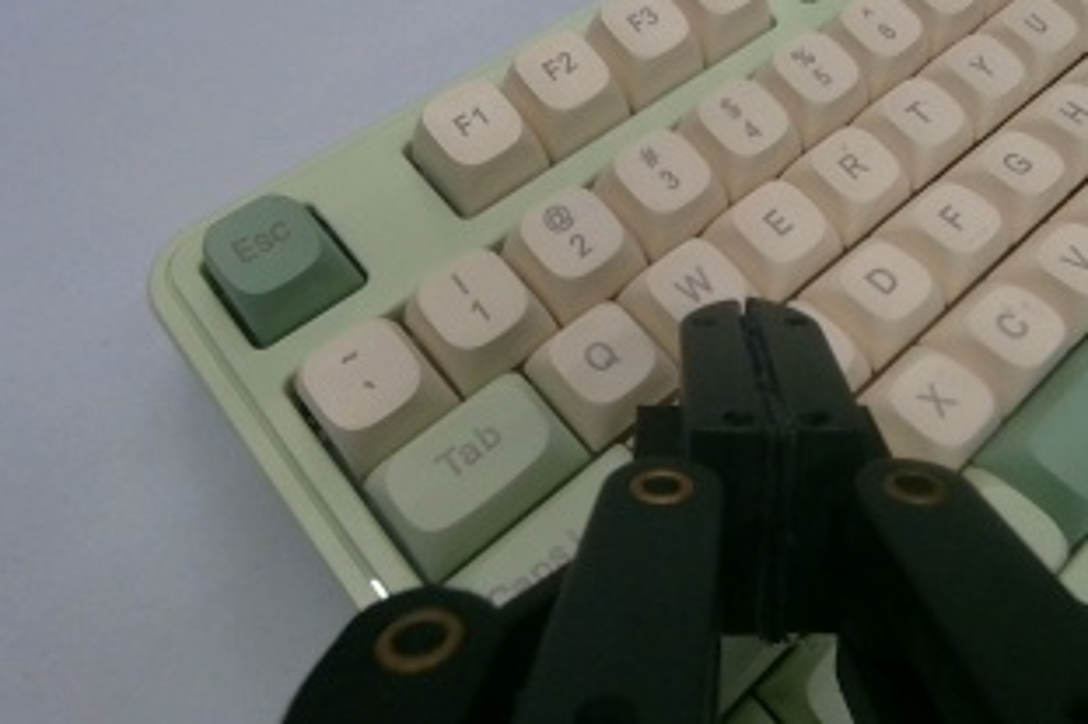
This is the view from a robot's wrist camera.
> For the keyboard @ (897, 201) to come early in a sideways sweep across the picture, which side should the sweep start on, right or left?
right
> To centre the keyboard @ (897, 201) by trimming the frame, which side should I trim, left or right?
left
